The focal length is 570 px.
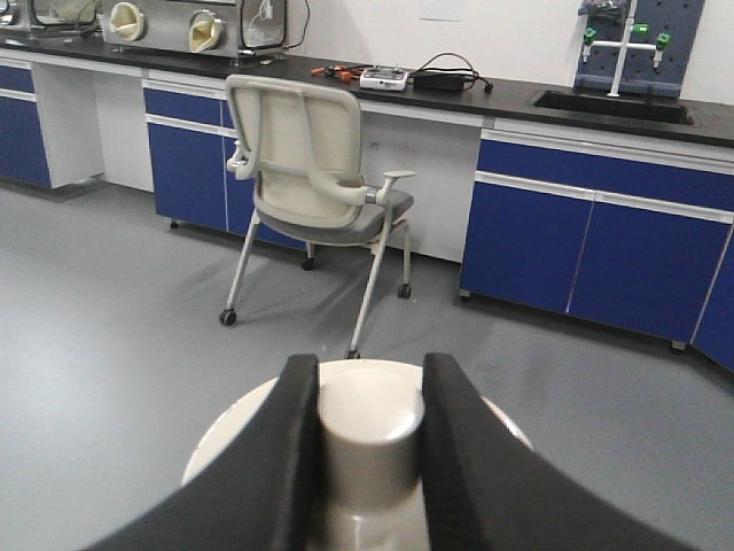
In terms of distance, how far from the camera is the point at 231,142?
7.724 feet

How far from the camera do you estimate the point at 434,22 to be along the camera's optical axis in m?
2.549

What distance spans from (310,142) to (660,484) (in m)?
1.272

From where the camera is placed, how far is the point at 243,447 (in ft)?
0.281

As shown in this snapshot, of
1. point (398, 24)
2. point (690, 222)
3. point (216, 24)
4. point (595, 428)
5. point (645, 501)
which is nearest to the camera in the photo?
point (645, 501)

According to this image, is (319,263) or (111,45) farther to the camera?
(111,45)

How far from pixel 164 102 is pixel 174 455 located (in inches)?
60.60

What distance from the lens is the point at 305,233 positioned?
5.839 feet

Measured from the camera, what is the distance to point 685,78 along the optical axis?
224.8 centimetres

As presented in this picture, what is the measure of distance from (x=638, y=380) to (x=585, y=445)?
412mm

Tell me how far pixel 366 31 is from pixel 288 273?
1.221m

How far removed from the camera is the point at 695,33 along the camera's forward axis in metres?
2.147

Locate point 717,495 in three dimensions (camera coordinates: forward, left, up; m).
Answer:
(1.417, -0.874, -0.592)

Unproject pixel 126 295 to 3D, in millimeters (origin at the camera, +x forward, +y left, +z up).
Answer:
(2147, 895, -145)

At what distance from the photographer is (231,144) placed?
2.357 metres

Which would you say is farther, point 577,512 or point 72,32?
point 72,32

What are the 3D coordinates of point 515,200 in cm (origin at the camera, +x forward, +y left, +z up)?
(195.9, -51.8, 19.6)

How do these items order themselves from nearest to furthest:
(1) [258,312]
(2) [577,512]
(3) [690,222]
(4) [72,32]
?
(2) [577,512]
(3) [690,222]
(1) [258,312]
(4) [72,32]

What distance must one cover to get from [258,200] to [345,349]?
56.9cm

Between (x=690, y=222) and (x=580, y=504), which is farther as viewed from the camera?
(x=690, y=222)

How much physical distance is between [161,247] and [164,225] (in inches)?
10.60

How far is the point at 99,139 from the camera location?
3080 mm

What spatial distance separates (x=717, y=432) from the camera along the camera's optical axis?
1630mm
